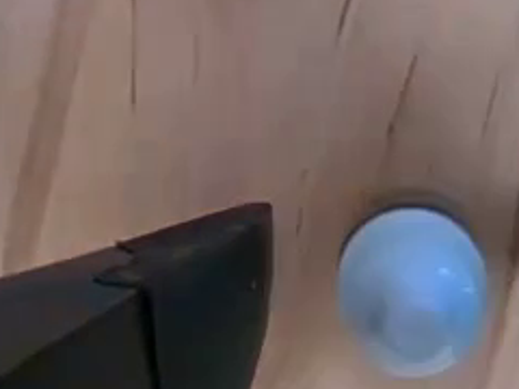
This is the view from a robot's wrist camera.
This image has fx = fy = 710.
Operator: Not the length, the width: how wide is the white cap @ (414,286)? Give it in m. Digits only.
Robot: 0.019
